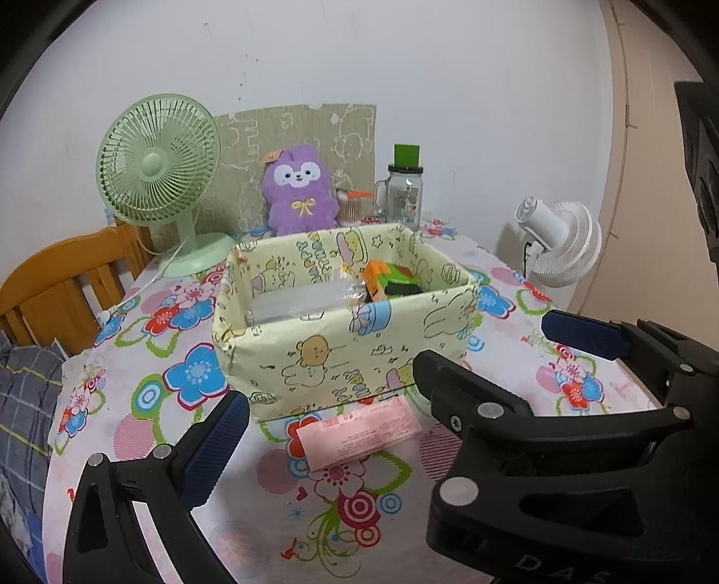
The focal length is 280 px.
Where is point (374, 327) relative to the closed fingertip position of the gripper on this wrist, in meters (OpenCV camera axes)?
(0.008, -0.026, 0.046)

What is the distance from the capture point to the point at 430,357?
3.84 inches

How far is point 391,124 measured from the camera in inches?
20.91

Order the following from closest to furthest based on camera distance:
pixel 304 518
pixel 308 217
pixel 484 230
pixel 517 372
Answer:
pixel 304 518 → pixel 517 372 → pixel 308 217 → pixel 484 230

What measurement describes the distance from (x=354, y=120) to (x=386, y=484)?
2.126 ft

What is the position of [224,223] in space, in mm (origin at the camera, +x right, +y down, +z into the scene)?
(-318, -210, 555)

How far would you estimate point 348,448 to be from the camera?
0.609 ft

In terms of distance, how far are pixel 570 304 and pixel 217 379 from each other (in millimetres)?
1449

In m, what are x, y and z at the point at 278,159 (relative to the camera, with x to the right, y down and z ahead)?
(-0.167, -0.308, 0.471)

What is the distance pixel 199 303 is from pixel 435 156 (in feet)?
2.053

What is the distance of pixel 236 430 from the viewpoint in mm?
93

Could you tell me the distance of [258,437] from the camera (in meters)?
0.196

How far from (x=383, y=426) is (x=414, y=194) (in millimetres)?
458

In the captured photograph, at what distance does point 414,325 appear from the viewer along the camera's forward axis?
18.8cm

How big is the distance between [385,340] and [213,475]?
0.138 metres

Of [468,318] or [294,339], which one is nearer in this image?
[294,339]

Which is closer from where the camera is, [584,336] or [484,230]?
[584,336]

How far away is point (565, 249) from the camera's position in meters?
0.599

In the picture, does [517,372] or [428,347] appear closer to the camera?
[428,347]

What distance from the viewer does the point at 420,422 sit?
0.693 feet

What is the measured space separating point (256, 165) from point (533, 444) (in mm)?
638

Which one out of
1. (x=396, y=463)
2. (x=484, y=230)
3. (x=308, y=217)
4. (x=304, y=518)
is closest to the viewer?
(x=304, y=518)

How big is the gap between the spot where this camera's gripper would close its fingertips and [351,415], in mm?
89

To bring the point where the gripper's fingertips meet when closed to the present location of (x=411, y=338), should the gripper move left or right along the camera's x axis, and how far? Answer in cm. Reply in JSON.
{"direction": "right", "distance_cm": 3.5}

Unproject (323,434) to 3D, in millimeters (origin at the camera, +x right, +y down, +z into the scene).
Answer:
(-29, 91, 195)

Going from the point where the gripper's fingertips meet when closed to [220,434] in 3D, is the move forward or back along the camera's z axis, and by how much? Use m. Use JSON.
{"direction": "back", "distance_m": 0.049}

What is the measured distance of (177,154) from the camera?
0.279m
